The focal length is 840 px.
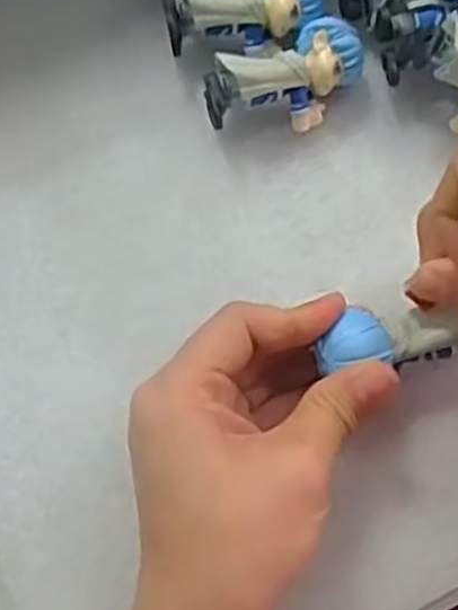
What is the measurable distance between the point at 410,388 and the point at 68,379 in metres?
0.12

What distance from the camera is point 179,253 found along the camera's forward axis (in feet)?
1.06

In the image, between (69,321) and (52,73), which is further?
(52,73)

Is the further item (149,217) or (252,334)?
(149,217)

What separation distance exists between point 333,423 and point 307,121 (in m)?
0.13

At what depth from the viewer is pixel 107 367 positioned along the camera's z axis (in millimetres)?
312

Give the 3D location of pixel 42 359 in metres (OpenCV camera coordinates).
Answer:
(-0.069, 0.020, 0.314)

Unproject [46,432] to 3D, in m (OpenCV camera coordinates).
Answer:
(-0.065, 0.046, 0.305)

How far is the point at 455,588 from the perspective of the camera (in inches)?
11.28

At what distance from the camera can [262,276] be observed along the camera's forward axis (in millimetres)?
321

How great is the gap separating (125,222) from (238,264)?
0.05 metres

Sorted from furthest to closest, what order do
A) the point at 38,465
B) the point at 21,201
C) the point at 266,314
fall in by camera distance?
the point at 21,201 → the point at 38,465 → the point at 266,314

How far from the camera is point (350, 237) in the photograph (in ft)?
1.06

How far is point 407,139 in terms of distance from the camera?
331mm

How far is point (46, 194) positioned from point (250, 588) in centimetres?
17.9

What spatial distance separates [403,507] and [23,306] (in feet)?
0.52

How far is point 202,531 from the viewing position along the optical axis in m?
0.23

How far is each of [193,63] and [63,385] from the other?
0.14m

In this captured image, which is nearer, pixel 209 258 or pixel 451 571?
pixel 451 571

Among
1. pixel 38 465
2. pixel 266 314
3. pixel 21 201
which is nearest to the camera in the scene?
pixel 266 314

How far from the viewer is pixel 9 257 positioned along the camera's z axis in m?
0.33

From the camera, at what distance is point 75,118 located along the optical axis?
345mm

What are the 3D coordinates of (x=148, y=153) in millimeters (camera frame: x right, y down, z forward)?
(-32, -60, 339)
